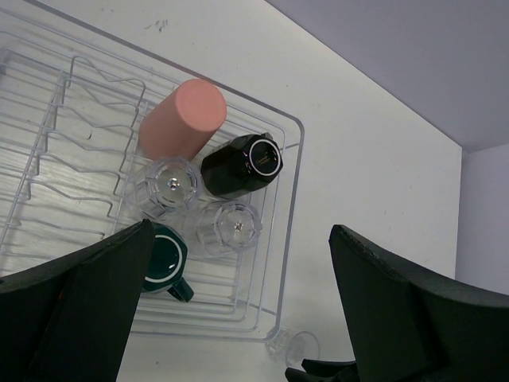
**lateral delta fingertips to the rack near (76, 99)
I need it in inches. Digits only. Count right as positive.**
-9.3

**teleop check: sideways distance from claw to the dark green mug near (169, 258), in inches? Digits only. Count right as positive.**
-3.1

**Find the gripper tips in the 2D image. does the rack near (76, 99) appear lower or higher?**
higher

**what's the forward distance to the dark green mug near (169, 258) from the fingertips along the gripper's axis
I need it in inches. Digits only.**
2.6

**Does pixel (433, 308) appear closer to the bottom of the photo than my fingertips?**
yes

